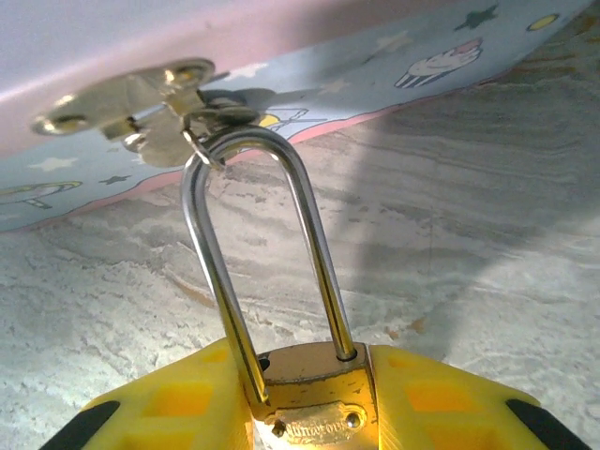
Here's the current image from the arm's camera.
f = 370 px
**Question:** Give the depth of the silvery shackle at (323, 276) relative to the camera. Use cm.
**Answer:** ~7.1 cm.

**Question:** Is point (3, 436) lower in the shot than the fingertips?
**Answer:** Yes.

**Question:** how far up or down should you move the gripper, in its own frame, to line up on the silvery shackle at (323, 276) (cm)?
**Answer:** Up: 3.2 cm.

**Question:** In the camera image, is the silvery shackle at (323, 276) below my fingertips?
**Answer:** No.

